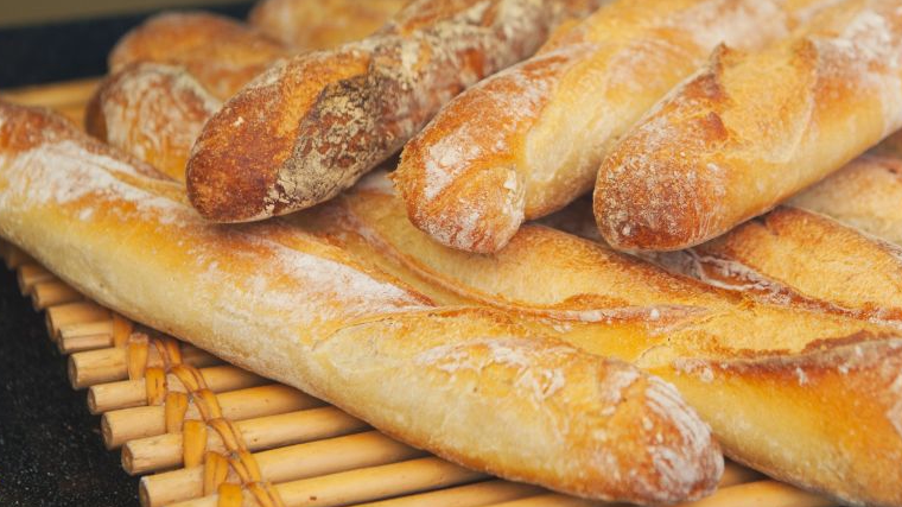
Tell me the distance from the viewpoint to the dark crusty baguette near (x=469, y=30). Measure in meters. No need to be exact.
Approximately 0.95 m.
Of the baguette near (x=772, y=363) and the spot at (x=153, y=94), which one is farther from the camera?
The spot at (x=153, y=94), by depth.
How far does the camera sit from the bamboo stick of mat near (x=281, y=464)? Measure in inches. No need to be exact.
Around 31 in.
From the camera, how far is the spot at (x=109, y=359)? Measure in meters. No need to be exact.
I'd estimate 0.86 m.
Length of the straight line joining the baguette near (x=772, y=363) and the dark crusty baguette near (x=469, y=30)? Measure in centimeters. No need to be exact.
25 cm
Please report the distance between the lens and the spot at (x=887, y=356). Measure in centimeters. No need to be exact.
77 cm or so.
